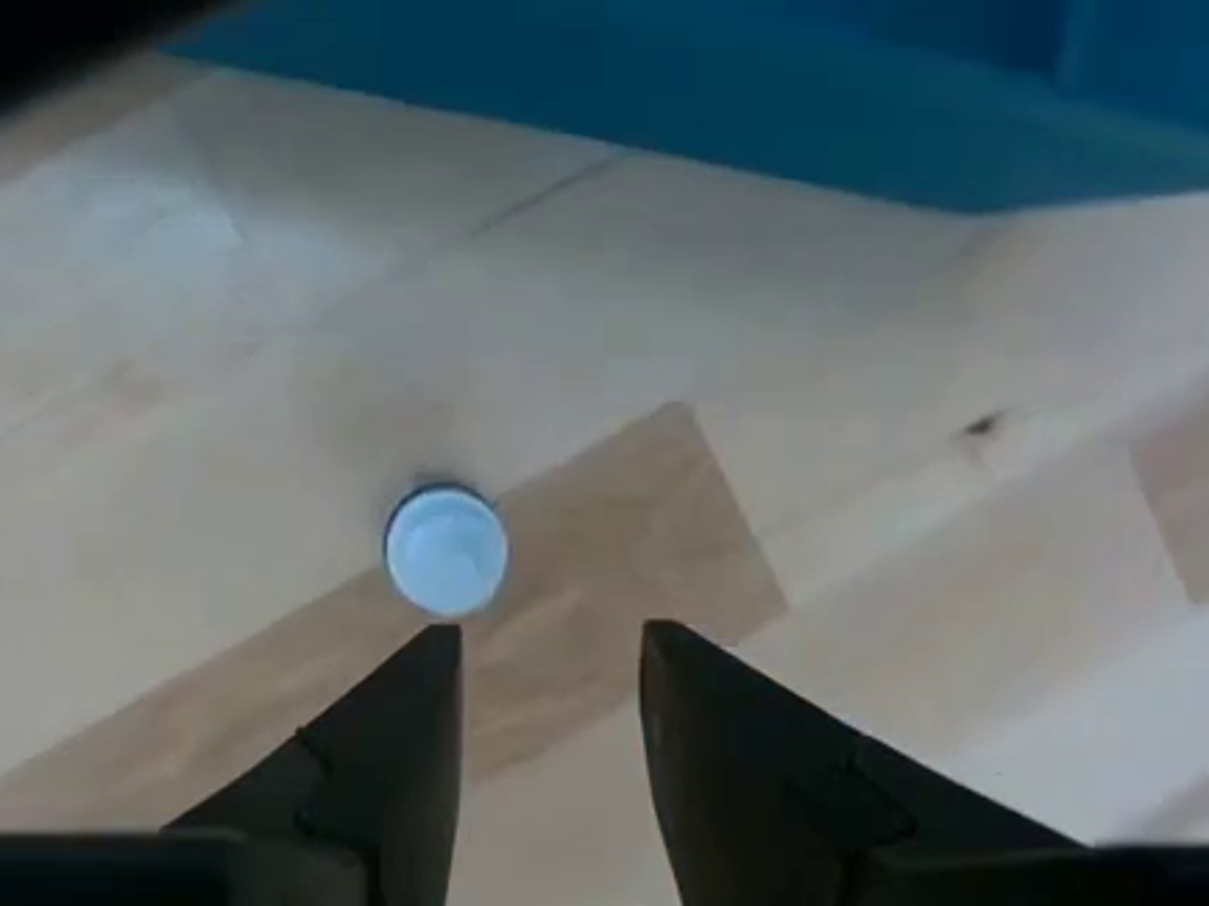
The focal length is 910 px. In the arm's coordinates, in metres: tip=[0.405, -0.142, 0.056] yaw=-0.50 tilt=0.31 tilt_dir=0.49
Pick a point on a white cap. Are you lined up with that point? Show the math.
White cap: at (444, 539)
Spot straight below the gripper: (477, 584)
Error right in the image ≈ -0.011 m
Error up in the image ≈ 0.012 m
Image right, in the arm's axes = (cos(yaw), sin(yaw)) = (cos(-0.50), sin(-0.50)) = (0.878, -0.479)
Image up, in the arm's axes = (-sin(yaw), cos(yaw)) = (0.479, 0.878)
Move = error right · image right + error up · image up = -0.011 · (0.878, -0.479) + 0.012 · (0.479, 0.878) = (-0.004, 0.016) m
New position = tip + move = (0.405, -0.142) + (-0.004, 0.016) = (0.401, -0.126) m
Length of the move = √((-0.004)² + 0.016²) = 0.016 m
Lined up (within 0.02 m)? 0.016 < 0.02, so yes
